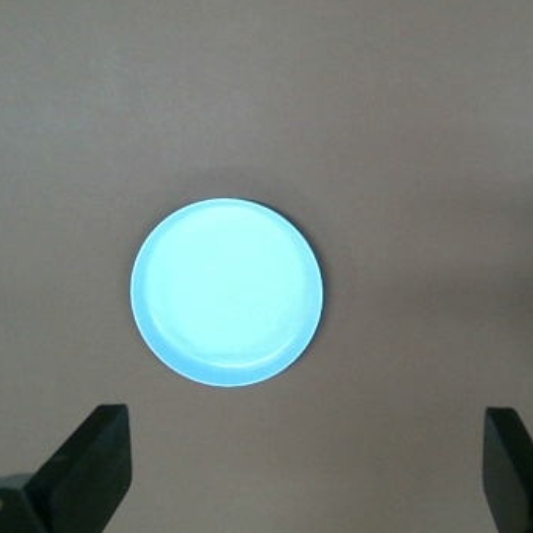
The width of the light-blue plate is 19 centimeters.
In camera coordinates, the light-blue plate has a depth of 60 centimeters.
